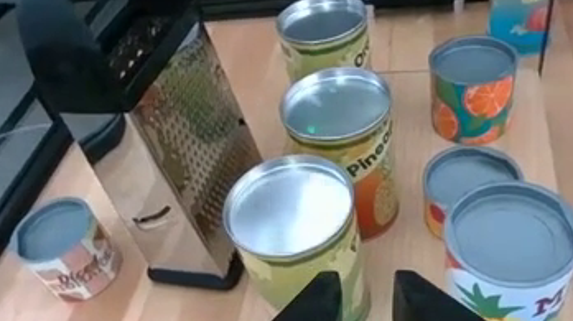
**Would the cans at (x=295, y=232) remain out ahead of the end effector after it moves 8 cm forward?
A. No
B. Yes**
B.

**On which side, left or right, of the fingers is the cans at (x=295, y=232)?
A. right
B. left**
B.

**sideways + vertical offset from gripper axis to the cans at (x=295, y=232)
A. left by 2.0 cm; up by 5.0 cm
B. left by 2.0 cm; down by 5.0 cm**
B.

